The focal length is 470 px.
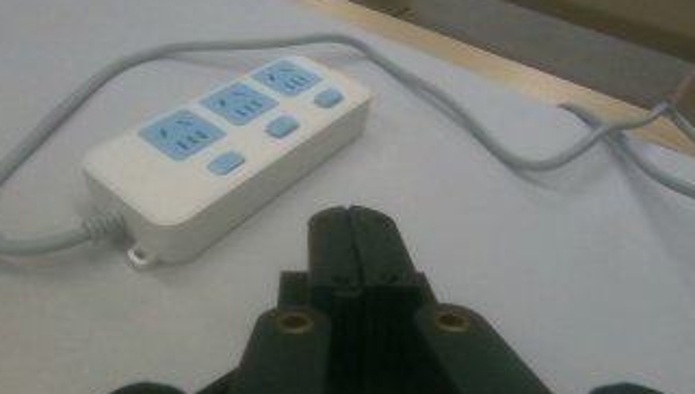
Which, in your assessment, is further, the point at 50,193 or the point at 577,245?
the point at 577,245

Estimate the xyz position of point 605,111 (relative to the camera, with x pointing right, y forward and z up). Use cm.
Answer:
(22.4, 43.5, 7.4)

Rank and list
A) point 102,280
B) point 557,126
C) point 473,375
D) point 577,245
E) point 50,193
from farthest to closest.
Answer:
1. point 557,126
2. point 577,245
3. point 50,193
4. point 102,280
5. point 473,375

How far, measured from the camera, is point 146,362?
0.179 meters

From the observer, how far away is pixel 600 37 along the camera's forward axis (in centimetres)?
240.8

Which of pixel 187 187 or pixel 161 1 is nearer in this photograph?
pixel 187 187

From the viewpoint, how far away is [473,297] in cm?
23.2

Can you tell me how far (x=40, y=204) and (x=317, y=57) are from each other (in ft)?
0.774

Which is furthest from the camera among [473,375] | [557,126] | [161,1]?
[161,1]

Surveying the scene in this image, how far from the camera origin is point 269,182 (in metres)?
0.244

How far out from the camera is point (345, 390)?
3.22 inches

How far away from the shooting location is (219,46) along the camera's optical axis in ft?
1.138

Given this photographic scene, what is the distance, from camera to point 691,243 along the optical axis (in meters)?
0.286

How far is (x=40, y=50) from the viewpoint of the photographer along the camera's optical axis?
1.099ft

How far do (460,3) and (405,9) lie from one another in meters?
0.337

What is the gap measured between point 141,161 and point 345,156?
0.123 metres

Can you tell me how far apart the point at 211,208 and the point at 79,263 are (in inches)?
2.66

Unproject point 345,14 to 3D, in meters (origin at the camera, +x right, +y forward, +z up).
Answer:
(-0.004, 0.510, 0.195)

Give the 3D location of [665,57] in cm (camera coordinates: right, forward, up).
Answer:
(146.5, 233.6, 64.4)

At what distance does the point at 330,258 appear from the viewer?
0.092 meters

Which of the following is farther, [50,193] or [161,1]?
[161,1]

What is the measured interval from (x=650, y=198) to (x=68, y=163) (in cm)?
35.3

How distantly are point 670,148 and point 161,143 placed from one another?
38.5 cm
